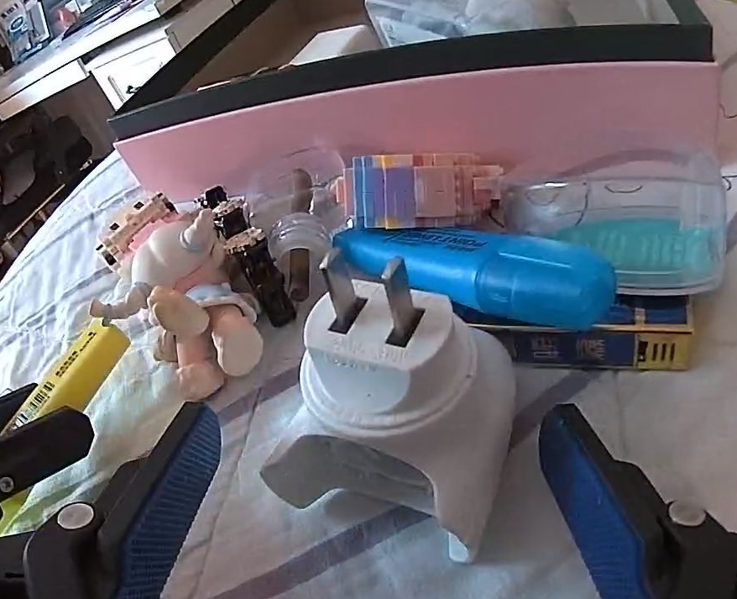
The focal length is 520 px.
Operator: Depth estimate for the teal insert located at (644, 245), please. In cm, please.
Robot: 13.5
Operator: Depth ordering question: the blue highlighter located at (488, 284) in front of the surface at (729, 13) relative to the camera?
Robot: yes
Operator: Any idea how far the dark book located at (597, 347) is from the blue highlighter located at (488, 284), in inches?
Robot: 1.4
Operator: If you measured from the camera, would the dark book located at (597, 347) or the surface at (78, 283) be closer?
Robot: dark book located at (597, 347)
